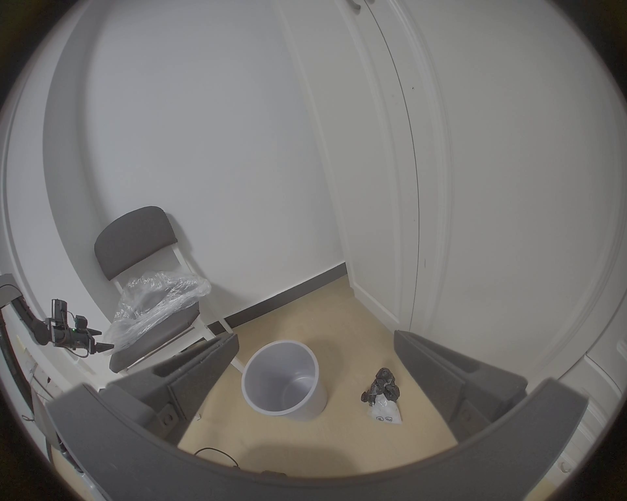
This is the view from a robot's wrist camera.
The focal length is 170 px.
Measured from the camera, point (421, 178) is 268 millimeters away.
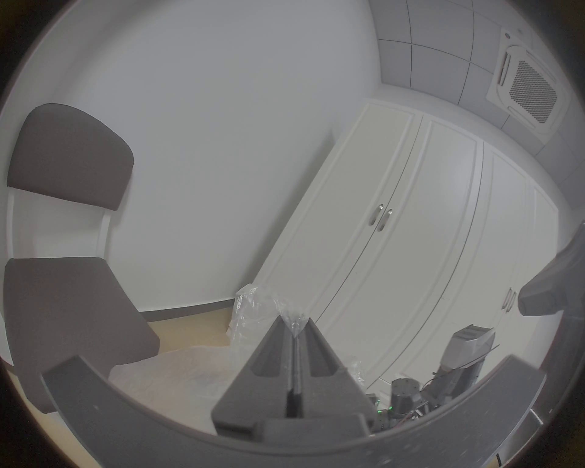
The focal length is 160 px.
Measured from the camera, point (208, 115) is 432 millimeters away.
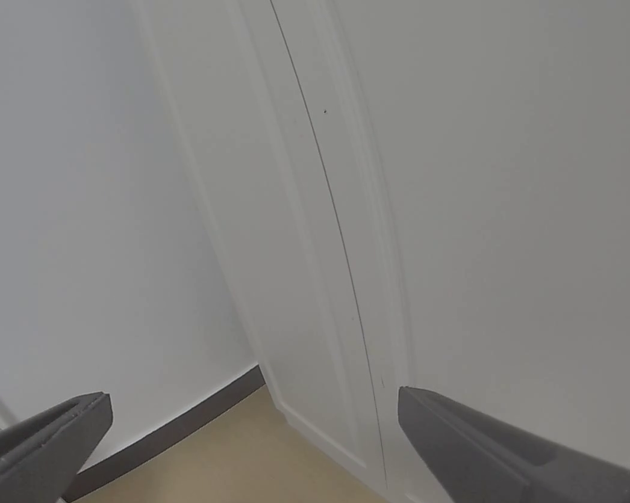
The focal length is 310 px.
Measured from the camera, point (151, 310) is 773 millimeters away.
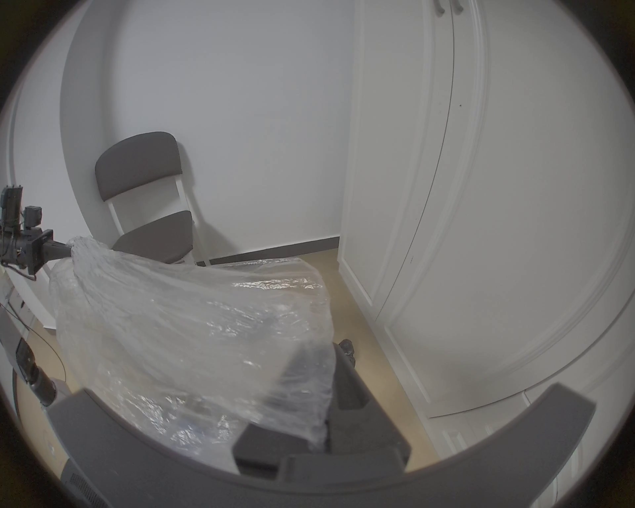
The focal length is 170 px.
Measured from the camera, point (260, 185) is 759 millimeters away.
